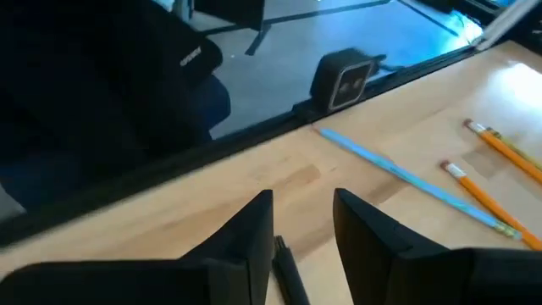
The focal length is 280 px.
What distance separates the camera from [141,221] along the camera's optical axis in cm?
17.5

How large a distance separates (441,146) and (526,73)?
0.266 meters

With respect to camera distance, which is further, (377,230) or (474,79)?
(474,79)

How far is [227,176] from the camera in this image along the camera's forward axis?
20.7cm

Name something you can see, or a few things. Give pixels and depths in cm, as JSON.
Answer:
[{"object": "black pen", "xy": [289, 275], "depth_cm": 16.6}]

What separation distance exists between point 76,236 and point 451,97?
1.262 ft

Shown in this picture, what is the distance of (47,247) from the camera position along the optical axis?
0.157 metres

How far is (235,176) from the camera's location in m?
0.208

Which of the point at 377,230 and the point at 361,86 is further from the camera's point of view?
the point at 361,86

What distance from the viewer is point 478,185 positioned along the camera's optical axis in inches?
9.64

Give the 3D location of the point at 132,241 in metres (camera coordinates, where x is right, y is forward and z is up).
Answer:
(-0.088, 0.167, -0.053)

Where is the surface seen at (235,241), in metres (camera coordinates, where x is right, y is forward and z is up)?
(-0.010, 0.066, -0.021)

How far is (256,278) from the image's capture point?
68 millimetres

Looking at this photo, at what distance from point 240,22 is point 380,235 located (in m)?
1.952

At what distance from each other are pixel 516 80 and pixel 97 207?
51.0 centimetres

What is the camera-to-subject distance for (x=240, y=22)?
1791 mm

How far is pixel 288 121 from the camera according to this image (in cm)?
25.2

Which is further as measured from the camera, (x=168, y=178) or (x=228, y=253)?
(x=168, y=178)
